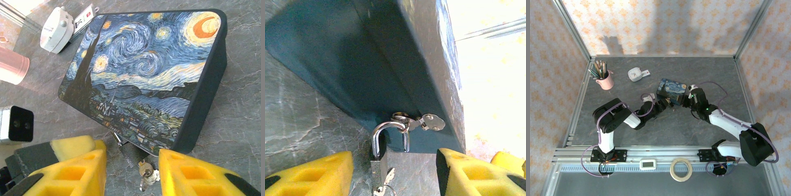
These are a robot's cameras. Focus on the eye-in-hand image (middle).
Let me know how far beyond the shackle seen at [383, 127] the spot at [477, 137] sits along the viewing direction. 49.2 cm
depth of the spot at [498, 33] 63.8 cm
Compare the depth of the spot at [370, 52] and the padlock seen at [378, 174]. Which is farther? the padlock seen at [378, 174]
The spot at [272, 164] vs the spot at [519, 80]: is the first one nearer the camera? yes
Find the real distance, not the image one, between the spot at [519, 80] and the shackle seen at [383, 127]. 67.0 cm
I'd like the distance from the camera to the spot at [391, 73]. 7.3 cm
